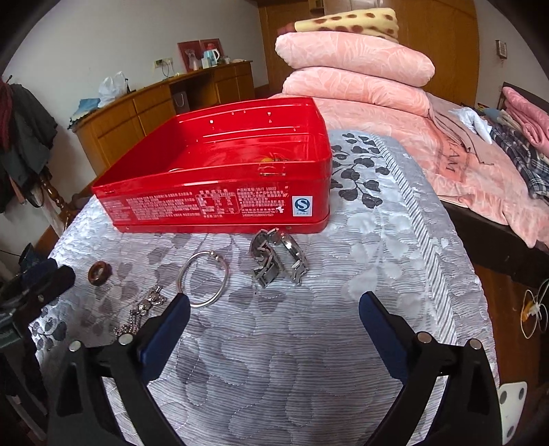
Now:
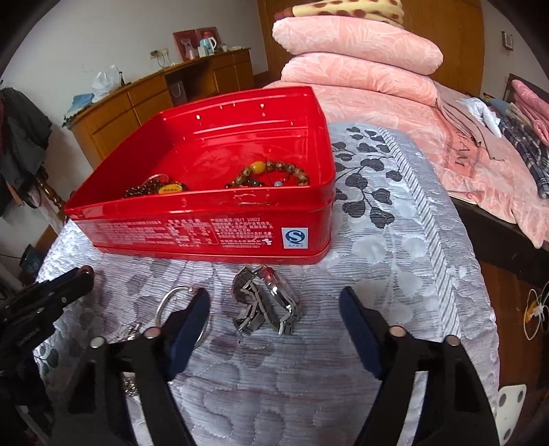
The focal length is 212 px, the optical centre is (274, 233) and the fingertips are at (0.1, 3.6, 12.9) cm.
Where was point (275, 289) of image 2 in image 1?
[289, 243]
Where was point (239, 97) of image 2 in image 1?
[249, 105]
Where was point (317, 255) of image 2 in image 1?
[319, 223]
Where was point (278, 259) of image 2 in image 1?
[288, 227]
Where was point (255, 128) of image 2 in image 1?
[262, 133]
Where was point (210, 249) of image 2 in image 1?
[231, 219]
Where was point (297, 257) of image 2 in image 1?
[303, 224]
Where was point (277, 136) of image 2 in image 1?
[282, 141]
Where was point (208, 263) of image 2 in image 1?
[227, 234]
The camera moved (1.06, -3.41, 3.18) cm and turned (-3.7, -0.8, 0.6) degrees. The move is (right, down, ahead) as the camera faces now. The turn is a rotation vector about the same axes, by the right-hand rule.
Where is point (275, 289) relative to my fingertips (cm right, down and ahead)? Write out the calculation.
Match in image 1: (289, 243)
Lens distortion: small
Corrected for the turn = (289, 243) rotated by (3.7, 0.8, -0.6) degrees = (292, 229)
Shift in y = 229 - 289 = -60 px
Pixels from centre = 229 - 233 = -4 px
Depth = (focal length * move down - pixels from centre * move ahead) / shift = (212 * (-3.41) - (-4) * 3.18) / (-60) = (-722.92 - (-12.72)) / (-60) = -710.2 / (-60) = 11.8 cm
Right of the camera = (x - centre x) * depth / focal length = (275 - 274) * 11.8 / 212 = 0.1 cm
Down from the camera = (y - centre y) * depth / focal length = (289 - 233) * 11.8 / 212 = 3.1 cm
Offset = (right, down, depth) - fingertips = (0.1, 3.1, 11.8) - (0.1, 3.6, 12.9) = (0.0, -0.5, -1.1) cm
If I closed now, would that point be between the fingertips? yes
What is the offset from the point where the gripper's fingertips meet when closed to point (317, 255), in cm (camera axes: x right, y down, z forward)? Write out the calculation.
Match in image 1: (319, 223)
Lens distortion: small
Corrected for the turn = (319, 223) rotated by (3.7, 0.8, -0.6) degrees = (322, 209)
Shift in y = 209 - 255 = -46 px
Pixels from centre = 209 - 233 = -24 px
Depth = (focal length * move down - pixels from centre * move ahead) / shift = (212 * (-3.41) - (-24) * 3.18) / (-46) = (-722.92 - (-76.32)) / (-46) = -646.6 / (-46) = 14.1 cm
Right of the camera = (x - centre x) * depth / focal length = (317 - 274) * 14.1 / 212 = 2.9 cm
Down from the camera = (y - centre y) * depth / focal length = (255 - 233) * 14.1 / 212 = 1.5 cm
Offset = (right, down, depth) - fingertips = (2.9, 1.5, 14.1) - (0.1, 3.6, 12.9) = (2.8, -2.1, 1.2) cm
If I closed now, would that point be between the fingertips? no
